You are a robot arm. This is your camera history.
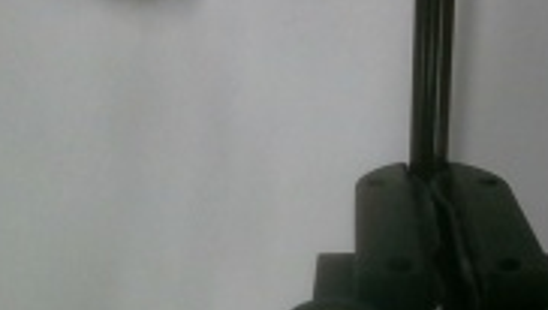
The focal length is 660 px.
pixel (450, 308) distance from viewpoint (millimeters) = 86
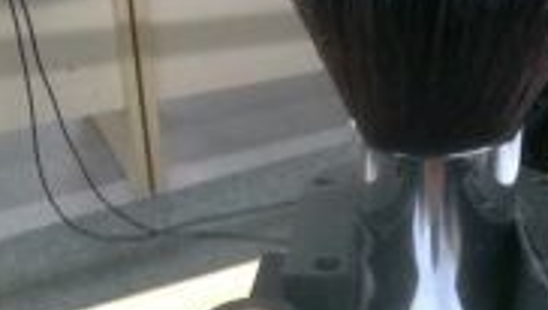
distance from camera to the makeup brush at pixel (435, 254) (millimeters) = 85
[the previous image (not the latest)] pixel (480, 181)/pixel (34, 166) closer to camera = pixel (480, 181)
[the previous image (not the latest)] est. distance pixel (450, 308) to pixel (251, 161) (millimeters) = 105
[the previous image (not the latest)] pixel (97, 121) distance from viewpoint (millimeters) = 187
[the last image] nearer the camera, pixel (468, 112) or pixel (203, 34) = pixel (468, 112)
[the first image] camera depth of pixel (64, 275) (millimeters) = 185
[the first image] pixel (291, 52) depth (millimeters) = 186
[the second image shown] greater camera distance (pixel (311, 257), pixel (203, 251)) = pixel (203, 251)
